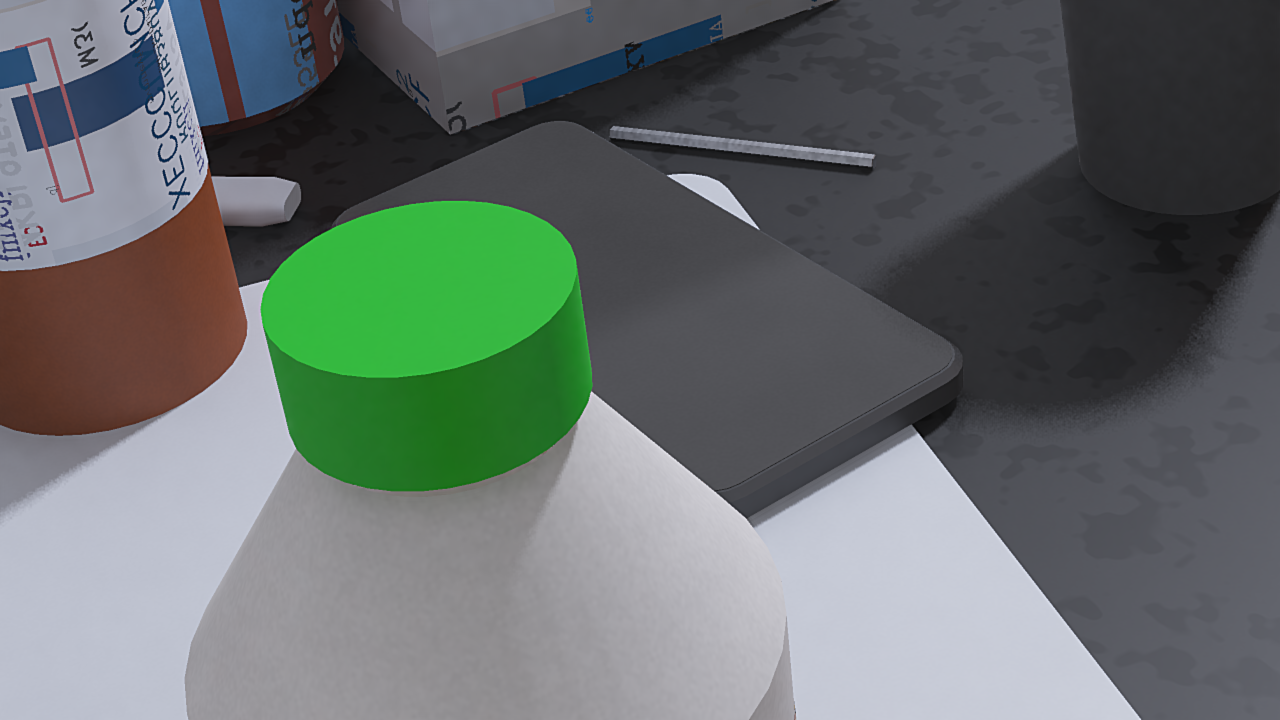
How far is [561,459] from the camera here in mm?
208

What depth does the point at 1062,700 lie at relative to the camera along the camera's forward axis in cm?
35.1

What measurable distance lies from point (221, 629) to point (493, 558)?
3.5 centimetres

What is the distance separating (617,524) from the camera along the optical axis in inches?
8.28

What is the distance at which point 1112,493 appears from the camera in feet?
1.294

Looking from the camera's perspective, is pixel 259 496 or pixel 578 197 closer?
pixel 259 496

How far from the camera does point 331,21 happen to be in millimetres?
549

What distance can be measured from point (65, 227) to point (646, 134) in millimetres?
152

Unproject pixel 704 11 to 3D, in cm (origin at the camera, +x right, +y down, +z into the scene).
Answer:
(1.6, -8.8, 54.8)

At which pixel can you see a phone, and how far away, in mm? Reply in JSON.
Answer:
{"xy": [707, 317], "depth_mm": 437}

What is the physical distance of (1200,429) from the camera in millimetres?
407

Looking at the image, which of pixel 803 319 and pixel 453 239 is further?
pixel 803 319

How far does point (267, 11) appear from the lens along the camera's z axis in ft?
1.724

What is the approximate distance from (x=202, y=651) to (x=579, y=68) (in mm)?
330

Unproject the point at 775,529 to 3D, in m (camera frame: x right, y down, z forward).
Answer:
(0.025, 0.031, 0.393)

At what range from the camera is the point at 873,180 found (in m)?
0.492

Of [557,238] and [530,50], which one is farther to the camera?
[530,50]

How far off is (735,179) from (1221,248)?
0.110 metres
